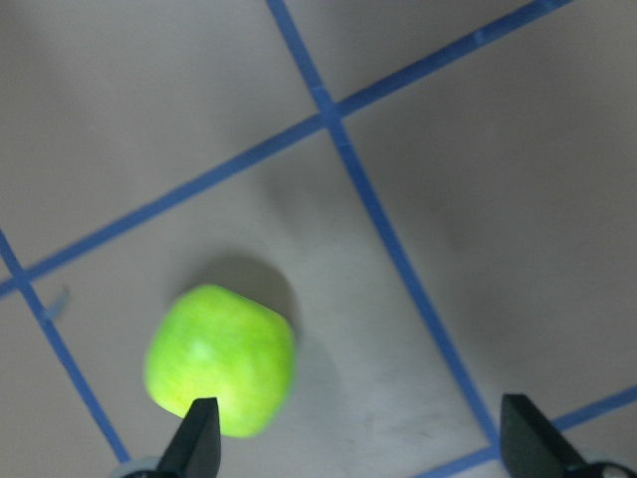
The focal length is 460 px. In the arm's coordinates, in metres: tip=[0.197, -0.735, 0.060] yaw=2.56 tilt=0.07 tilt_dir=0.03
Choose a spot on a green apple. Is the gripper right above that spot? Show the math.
Green apple: pixel (220, 346)
Spot straight below the gripper: (353, 309)
Error right in the picture: about -0.069 m
Error up in the picture: about -0.007 m
Picture right, in the arm's axes = (cos(yaw), sin(yaw)) = (cos(2.56), sin(2.56)) = (-0.836, 0.549)
Picture up, in the arm's axes = (-sin(yaw), cos(yaw)) = (-0.549, -0.836)
Move = error right * picture right + error up * picture up = -0.069 * (-0.836, 0.549) + (-0.007) * (-0.549, -0.836) = (0.062, -0.032) m
Target = tip + move = (0.197, -0.735) + (0.062, -0.032) = (0.259, -0.767) m
Distance to move = sqrt(0.062^2 + (-0.032)^2) = 0.070 m
Lined up (within 0.02 m)? 0.070 >= 0.02, so no
